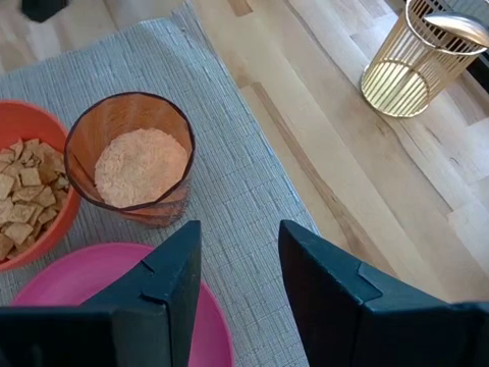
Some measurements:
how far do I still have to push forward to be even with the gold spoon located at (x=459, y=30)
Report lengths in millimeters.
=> Close to 138 millimeters.
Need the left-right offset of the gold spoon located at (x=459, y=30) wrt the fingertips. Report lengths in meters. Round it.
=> Probably 0.15 meters to the right.
